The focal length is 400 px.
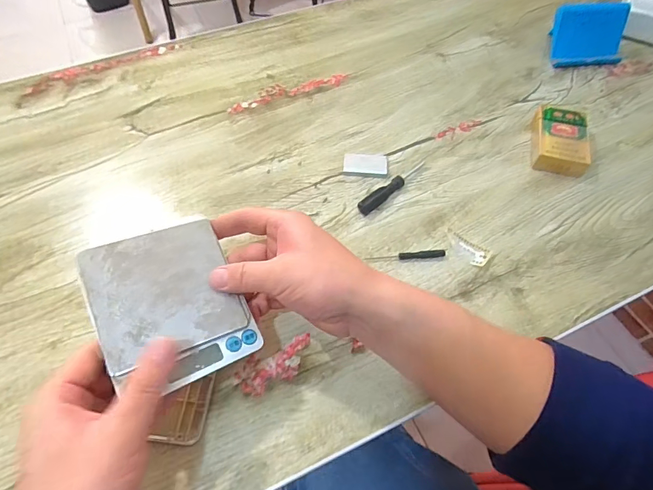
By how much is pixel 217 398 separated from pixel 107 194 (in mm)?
267

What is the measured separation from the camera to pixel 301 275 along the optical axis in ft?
0.922

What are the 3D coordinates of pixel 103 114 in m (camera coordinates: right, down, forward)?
(-0.287, -0.168, 0.521)

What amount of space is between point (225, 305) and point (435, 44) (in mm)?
503

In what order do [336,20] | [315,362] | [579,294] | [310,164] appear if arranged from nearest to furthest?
[315,362] → [579,294] → [310,164] → [336,20]

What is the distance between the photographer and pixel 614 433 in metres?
0.255

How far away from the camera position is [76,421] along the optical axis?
0.794 feet

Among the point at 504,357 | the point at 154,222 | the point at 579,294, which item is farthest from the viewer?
the point at 154,222

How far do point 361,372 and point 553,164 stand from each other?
32.3cm

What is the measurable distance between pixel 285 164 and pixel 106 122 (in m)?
0.240

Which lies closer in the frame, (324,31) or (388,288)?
(388,288)

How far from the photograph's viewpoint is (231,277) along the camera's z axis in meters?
0.306

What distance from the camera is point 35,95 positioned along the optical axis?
1.756ft

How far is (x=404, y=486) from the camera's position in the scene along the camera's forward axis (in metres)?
0.424

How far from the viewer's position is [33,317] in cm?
37.8

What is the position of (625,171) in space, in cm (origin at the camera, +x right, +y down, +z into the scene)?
(34.5, -8.5, 46.6)

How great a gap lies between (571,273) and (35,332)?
0.513m

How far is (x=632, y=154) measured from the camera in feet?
1.568

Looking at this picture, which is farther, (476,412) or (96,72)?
(96,72)

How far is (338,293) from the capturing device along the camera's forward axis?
0.920 feet

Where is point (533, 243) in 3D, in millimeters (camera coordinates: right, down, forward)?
(215, -2, 419)

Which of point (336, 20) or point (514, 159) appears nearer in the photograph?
point (514, 159)

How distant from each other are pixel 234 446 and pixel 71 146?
40.6cm
